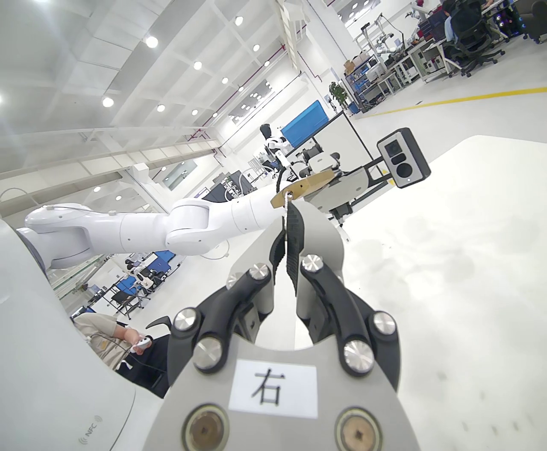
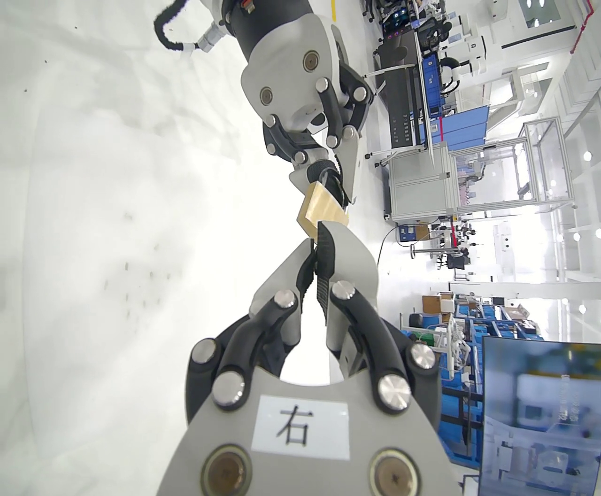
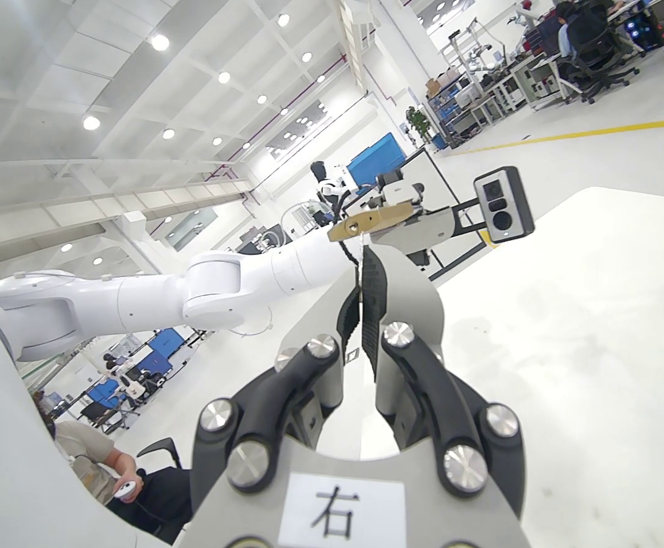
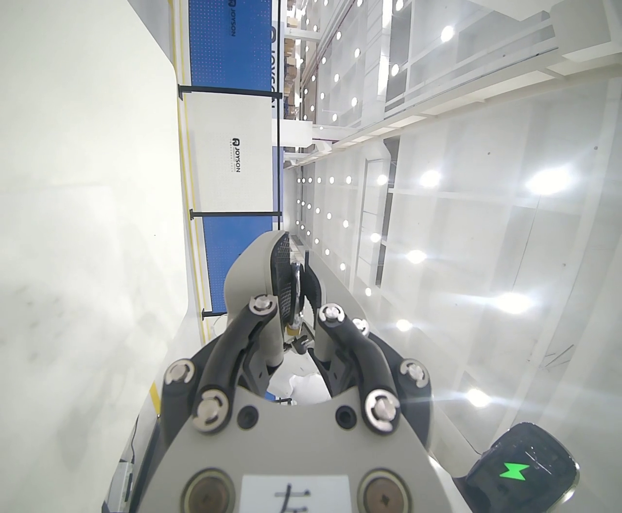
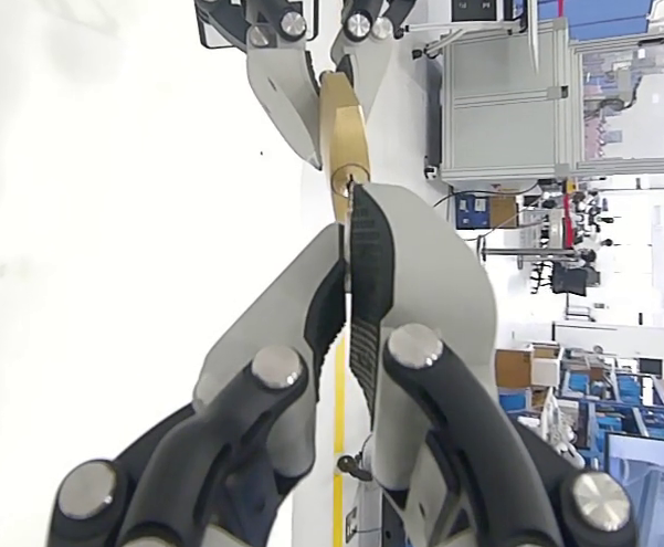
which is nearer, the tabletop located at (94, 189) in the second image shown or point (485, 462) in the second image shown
tabletop located at (94, 189) in the second image shown
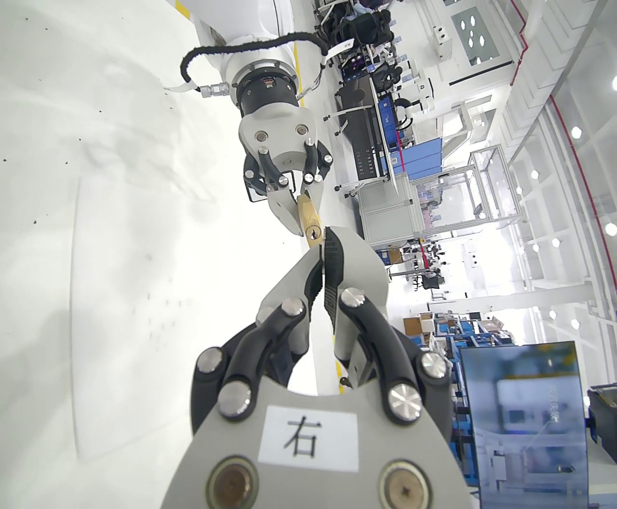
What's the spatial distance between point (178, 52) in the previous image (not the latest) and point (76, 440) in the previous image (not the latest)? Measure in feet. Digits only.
1
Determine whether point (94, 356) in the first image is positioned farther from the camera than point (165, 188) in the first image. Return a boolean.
False
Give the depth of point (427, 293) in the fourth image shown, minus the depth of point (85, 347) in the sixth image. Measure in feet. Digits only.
25
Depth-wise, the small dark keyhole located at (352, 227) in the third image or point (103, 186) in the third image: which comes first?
small dark keyhole located at (352, 227) in the third image
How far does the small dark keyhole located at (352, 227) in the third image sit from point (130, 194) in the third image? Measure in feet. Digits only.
20
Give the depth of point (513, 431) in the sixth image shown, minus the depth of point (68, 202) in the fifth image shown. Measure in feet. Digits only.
4
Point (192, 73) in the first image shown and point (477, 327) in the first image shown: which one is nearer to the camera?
point (477, 327) in the first image shown
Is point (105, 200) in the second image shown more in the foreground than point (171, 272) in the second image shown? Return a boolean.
True
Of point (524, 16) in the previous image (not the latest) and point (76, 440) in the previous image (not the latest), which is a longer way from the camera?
point (524, 16) in the previous image (not the latest)
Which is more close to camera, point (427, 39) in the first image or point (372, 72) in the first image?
point (427, 39) in the first image
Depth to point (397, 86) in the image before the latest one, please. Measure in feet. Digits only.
9
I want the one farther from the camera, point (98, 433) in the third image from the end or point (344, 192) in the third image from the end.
point (344, 192) in the third image from the end
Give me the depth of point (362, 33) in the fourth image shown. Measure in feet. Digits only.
32
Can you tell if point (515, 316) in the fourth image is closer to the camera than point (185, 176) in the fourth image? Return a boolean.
False
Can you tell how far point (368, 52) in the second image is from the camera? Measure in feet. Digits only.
11
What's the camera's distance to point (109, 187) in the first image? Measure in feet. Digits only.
15
